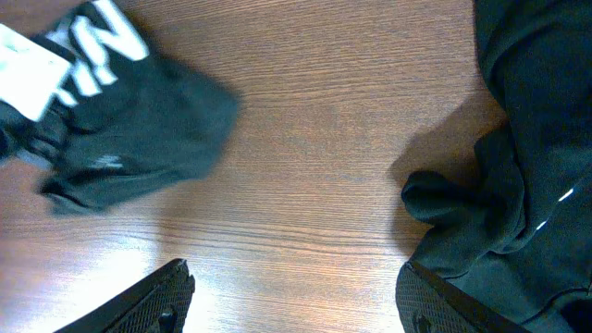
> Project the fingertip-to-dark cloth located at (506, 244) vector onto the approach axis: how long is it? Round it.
11 centimeters in the pointing direction.
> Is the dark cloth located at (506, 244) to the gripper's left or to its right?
Hmm, right.
